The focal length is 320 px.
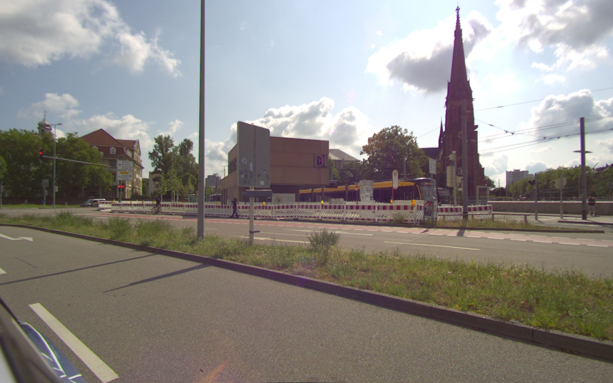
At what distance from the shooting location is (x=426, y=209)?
16.7 meters

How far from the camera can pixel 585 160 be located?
22.5 m

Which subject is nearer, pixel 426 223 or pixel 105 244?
pixel 105 244

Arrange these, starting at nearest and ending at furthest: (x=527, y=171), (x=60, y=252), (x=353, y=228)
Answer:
(x=60, y=252)
(x=353, y=228)
(x=527, y=171)

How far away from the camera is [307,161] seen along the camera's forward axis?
33.4 metres

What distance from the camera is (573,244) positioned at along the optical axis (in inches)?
394

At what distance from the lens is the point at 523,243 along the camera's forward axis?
10.4 meters

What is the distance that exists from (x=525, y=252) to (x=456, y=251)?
1.82 m

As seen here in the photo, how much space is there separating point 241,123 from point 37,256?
6499 millimetres

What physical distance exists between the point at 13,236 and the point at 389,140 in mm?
74327

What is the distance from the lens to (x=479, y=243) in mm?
10252

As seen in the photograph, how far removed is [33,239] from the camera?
12.4m

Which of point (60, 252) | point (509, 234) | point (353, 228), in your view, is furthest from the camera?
point (353, 228)

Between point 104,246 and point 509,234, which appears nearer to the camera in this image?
point 104,246

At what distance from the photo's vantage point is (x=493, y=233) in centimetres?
1313

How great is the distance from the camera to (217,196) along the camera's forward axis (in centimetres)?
5585

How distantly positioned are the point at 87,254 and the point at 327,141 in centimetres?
2777

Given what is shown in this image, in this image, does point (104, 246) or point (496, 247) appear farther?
point (104, 246)

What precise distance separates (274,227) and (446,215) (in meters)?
9.75

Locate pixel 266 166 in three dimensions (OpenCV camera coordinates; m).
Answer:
(-0.96, -0.63, 8.66)

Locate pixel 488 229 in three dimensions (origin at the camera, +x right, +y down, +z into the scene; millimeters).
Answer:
(8516, 1730, 14555)

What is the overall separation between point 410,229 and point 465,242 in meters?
4.52

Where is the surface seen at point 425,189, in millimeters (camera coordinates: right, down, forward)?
(10542, -97, 27220)
